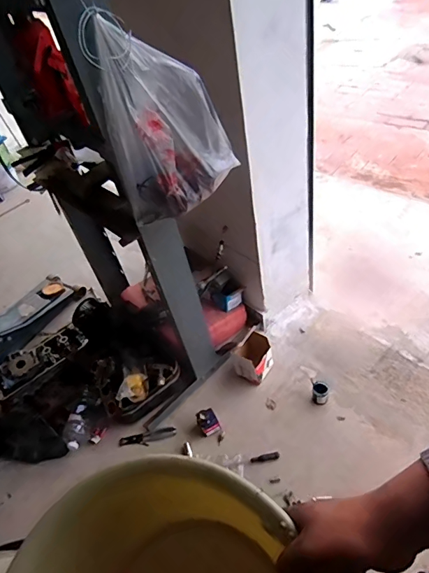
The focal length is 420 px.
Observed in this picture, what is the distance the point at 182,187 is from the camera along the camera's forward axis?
1.051 metres

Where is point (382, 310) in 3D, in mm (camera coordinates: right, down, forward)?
(737, 104, 1847)

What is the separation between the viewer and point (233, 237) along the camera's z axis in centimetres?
162.3

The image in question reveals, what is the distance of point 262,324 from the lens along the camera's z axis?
182.2 cm

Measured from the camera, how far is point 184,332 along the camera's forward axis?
4.966ft

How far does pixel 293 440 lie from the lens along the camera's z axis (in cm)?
148.2

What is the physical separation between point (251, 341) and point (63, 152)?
0.919 metres

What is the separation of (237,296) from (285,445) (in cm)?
60.4

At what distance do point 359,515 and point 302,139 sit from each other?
1322mm

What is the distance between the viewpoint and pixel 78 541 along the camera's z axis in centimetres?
50.9

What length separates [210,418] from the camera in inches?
59.48

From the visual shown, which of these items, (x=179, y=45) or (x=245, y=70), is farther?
(x=179, y=45)

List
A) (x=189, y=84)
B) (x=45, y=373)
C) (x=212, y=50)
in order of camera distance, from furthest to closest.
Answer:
(x=45, y=373)
(x=212, y=50)
(x=189, y=84)

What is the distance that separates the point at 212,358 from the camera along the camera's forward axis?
1.674 meters

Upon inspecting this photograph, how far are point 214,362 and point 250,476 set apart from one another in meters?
0.448

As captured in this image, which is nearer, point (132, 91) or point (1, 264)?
point (132, 91)

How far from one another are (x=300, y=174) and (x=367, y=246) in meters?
0.860

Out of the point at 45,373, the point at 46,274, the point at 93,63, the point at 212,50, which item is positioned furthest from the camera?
the point at 46,274

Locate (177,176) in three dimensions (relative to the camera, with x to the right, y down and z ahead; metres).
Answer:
(-0.092, -0.270, 1.033)

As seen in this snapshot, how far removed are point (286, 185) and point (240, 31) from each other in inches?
20.46

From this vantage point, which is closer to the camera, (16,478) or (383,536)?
(383,536)

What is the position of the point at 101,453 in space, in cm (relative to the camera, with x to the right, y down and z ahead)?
(-41.9, 62.0, 156.8)

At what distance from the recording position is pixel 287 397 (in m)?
1.582
